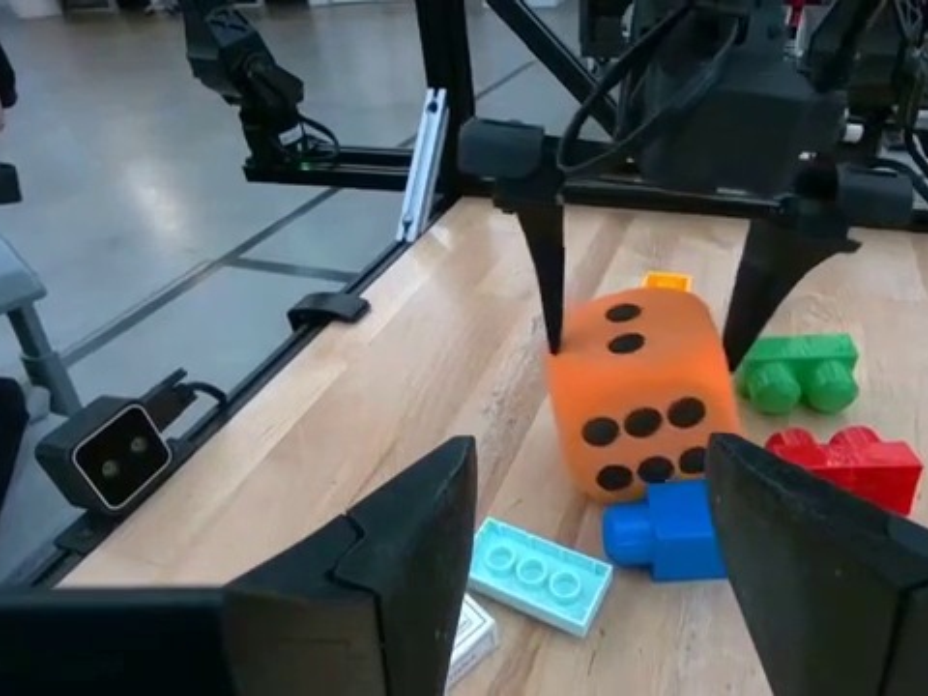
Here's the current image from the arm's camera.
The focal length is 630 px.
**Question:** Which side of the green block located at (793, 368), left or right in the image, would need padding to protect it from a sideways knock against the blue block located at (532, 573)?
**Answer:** left

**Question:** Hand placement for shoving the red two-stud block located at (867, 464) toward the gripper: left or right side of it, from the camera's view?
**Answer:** right

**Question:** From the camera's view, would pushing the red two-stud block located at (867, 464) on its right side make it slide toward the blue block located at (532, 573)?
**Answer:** yes

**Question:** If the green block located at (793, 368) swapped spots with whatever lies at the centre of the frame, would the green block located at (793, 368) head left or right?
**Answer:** left

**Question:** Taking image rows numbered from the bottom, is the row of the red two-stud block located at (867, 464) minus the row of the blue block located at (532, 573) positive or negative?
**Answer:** positive

